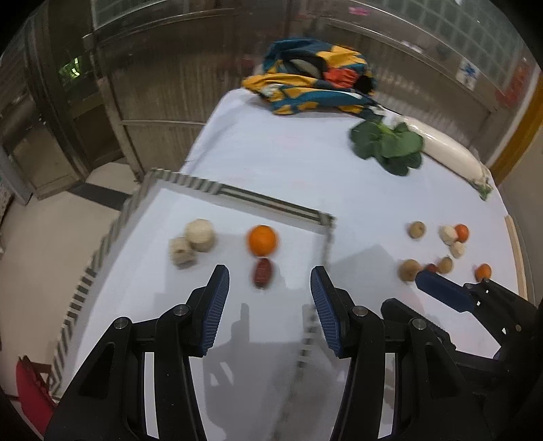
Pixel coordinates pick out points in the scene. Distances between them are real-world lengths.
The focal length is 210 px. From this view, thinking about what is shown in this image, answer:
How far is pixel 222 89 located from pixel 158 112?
317 mm

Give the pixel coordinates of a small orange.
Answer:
(462, 232)

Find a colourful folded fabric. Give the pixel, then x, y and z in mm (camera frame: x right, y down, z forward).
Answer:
[312, 81], at (89, -281, 347)

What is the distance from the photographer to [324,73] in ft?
1.264

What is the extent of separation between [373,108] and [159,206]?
1.542 feet

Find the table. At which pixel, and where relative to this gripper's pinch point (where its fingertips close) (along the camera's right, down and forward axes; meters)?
(288, 149), offset (0.032, -0.148, 0.185)

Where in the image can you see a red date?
(262, 271)

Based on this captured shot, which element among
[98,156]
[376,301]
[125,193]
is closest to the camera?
[376,301]

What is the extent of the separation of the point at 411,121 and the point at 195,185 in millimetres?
438

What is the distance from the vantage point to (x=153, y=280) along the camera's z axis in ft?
0.624

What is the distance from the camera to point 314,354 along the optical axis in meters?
0.166

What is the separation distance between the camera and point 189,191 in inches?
9.62

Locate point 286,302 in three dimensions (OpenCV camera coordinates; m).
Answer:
(0.017, 0.079, 0.192)

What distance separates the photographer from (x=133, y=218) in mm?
215

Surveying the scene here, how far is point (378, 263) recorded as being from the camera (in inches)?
8.71

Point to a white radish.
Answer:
[451, 153]

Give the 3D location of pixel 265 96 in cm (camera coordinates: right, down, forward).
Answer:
(-0.6, -24.8, 36.2)

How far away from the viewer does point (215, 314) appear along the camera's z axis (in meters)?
0.089

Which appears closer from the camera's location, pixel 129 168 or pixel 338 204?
pixel 338 204

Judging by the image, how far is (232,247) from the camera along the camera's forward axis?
220 millimetres

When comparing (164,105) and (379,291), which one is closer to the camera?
(379,291)

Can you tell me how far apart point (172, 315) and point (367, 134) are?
0.374m
